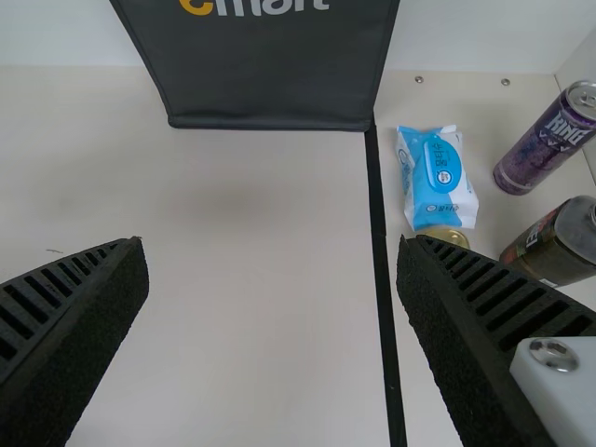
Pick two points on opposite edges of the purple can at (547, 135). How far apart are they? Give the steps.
Physical size ≈ 5.3 cm
Edge pixels: (536, 123), (569, 157)
Size in the image = sqrt((569 - 536)^2 + (157 - 123)^2) = 47 px
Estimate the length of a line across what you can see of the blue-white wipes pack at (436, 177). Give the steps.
Physical size ≈ 7.7 cm
Edge pixels: (402, 182), (465, 173)
Size in the image = sqrt((465 - 402)^2 + (182 - 173)^2) = 64 px
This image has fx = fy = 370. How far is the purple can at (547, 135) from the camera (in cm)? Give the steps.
Depth = focal length * physical size / size in the image = 370 * 5.3 / 47 = 41.7 cm
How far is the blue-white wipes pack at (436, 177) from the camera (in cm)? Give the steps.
Depth = focal length * physical size / size in the image = 370 * 7.7 / 64 = 44.5 cm
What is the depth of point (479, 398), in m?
0.066
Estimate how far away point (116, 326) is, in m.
0.093
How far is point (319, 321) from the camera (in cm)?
42.7
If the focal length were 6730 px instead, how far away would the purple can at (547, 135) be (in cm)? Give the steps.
Depth = focal length * physical size / size in the image = 6730 * 5.3 / 47 = 758.9 cm
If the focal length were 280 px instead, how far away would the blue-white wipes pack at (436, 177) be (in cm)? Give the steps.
Depth = focal length * physical size / size in the image = 280 * 7.7 / 64 = 33.7 cm
